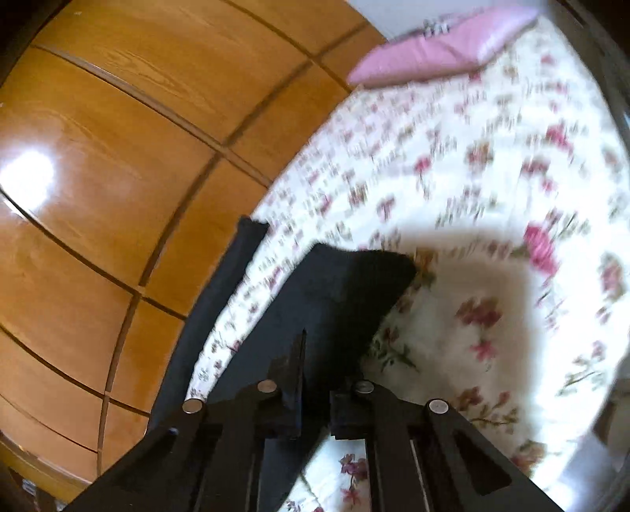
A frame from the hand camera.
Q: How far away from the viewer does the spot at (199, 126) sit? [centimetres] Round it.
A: 42 centimetres
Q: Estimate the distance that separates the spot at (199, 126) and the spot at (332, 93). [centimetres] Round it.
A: 36 centimetres
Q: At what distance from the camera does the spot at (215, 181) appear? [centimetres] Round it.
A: 48 centimetres
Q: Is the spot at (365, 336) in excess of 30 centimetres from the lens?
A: no
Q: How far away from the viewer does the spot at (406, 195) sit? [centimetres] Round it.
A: 17 centimetres
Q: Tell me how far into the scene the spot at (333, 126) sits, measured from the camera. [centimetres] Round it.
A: 43 centimetres
